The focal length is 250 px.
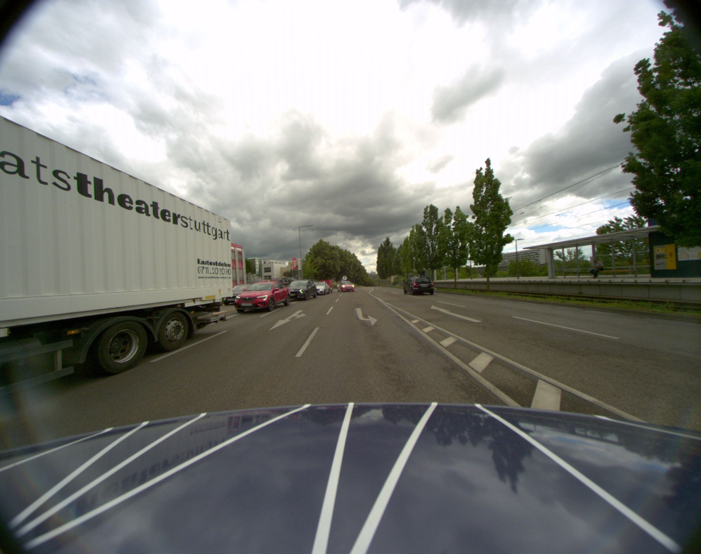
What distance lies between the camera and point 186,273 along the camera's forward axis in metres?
6.16

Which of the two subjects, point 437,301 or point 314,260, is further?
point 314,260

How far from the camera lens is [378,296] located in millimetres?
22871

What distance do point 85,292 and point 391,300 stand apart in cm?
1555

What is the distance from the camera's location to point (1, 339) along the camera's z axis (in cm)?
301

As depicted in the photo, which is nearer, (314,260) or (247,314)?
(247,314)

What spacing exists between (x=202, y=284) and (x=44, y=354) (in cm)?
325

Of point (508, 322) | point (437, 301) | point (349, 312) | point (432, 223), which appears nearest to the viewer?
point (508, 322)

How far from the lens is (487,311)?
11001 mm

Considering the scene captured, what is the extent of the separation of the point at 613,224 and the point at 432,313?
30.9 m

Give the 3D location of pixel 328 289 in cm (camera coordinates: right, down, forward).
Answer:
(-262, 105, 2771)

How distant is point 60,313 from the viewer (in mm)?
3547

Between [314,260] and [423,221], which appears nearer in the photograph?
[423,221]

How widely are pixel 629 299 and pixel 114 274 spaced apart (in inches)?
856

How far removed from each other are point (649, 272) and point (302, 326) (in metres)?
19.8

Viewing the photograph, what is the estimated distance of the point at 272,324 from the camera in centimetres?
976

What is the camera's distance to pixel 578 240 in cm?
1658

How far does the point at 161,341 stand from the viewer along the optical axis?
18.0 ft

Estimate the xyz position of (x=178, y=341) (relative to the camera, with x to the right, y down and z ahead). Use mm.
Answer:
(-4149, 1466, 5874)

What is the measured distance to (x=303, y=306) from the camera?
15547mm

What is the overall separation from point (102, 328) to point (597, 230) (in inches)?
1774

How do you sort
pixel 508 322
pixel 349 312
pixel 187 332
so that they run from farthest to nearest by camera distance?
pixel 349 312 → pixel 508 322 → pixel 187 332

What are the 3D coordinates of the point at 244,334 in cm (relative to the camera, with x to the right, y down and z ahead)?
(-353, 178, 805)
